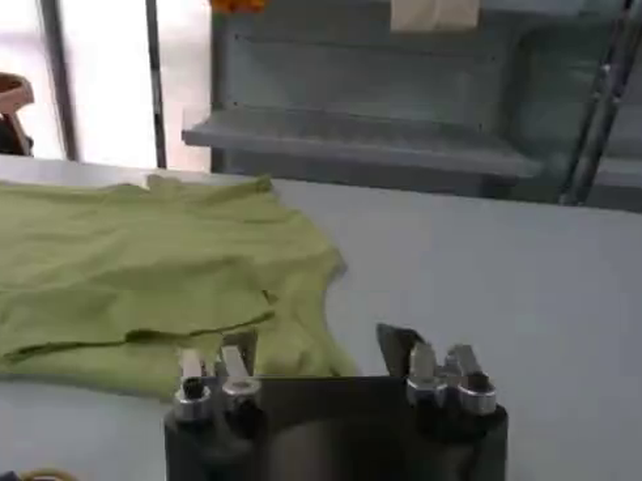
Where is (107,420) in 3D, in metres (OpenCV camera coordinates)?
(-0.105, 0.089, 0.208)

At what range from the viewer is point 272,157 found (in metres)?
1.445

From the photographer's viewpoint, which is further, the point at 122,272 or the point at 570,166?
the point at 570,166

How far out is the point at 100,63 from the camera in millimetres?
1636

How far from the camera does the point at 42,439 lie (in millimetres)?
195

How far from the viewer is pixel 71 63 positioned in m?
1.647

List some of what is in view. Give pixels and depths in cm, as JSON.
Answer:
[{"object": "shirt", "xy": [97, 288], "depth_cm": 30.8}]

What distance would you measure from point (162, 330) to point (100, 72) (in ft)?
5.644

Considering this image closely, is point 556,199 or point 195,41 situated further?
point 195,41

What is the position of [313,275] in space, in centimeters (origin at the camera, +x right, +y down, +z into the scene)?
(-0.7, 2.8, 34.8)

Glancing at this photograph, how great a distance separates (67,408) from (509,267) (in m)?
0.357

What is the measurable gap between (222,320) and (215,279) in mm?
54

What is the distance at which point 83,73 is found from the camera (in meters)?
1.659

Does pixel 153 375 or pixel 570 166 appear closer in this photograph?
pixel 153 375

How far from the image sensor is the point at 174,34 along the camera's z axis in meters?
1.449

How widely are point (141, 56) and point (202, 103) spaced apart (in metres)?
0.351

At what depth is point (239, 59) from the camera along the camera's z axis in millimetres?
1375

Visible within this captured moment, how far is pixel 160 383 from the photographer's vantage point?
228 millimetres
